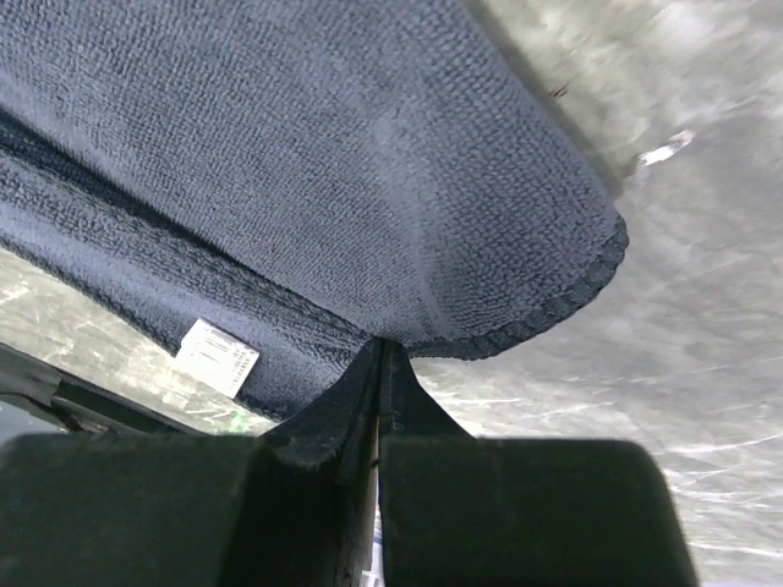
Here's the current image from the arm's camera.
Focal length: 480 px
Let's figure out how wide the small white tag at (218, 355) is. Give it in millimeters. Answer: roughly 26 mm
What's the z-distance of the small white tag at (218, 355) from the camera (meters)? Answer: The small white tag at (218, 355) sits about 0.168 m away.
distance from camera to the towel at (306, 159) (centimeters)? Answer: I'd estimate 10.2 cm.
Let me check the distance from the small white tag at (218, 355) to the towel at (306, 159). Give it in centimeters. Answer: That's roughly 9.5 cm.
